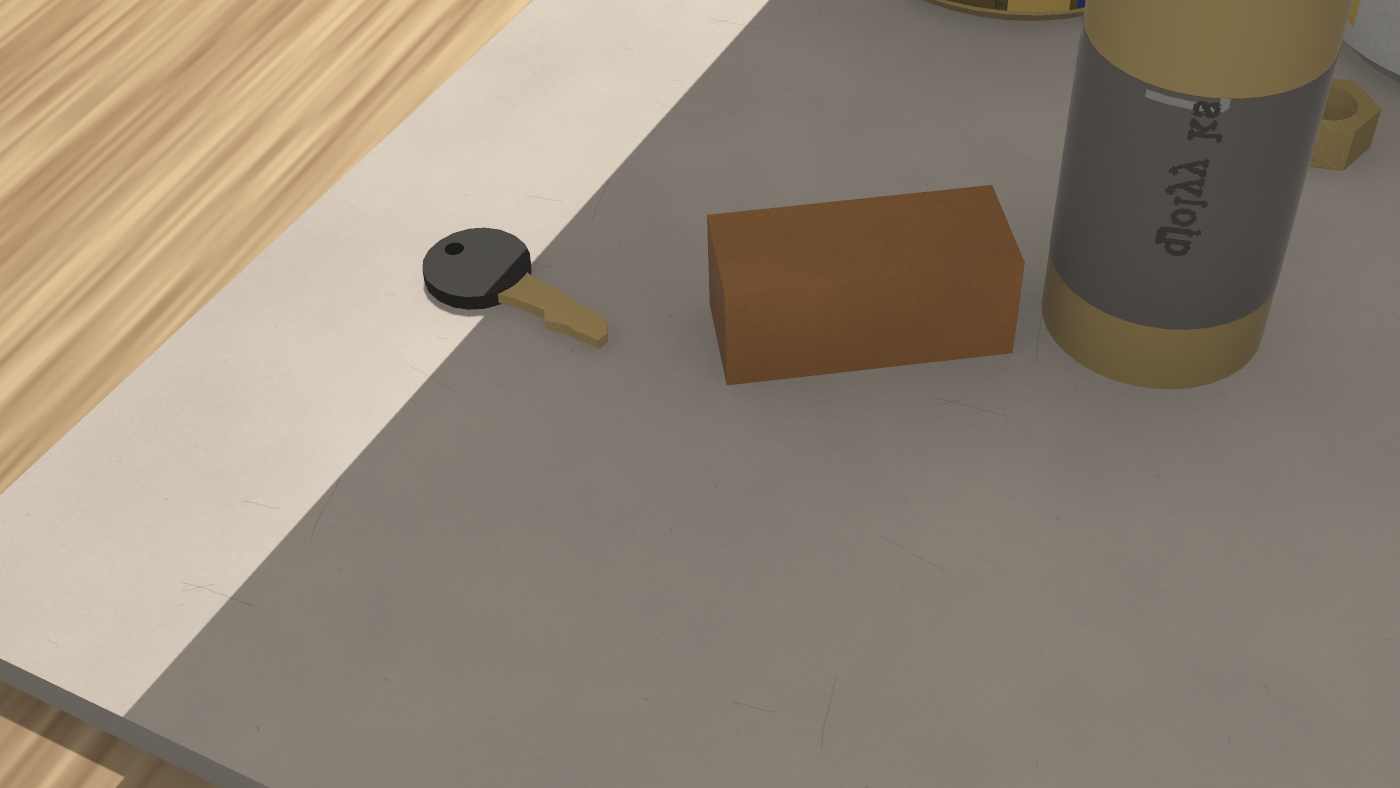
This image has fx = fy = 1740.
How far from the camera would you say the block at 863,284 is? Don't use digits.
thirty-one centimetres
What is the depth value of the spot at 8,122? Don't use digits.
forty-one centimetres
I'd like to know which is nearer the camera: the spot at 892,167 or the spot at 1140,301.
the spot at 1140,301
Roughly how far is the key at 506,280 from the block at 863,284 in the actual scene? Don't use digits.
seven centimetres
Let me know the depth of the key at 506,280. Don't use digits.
thirty-five centimetres
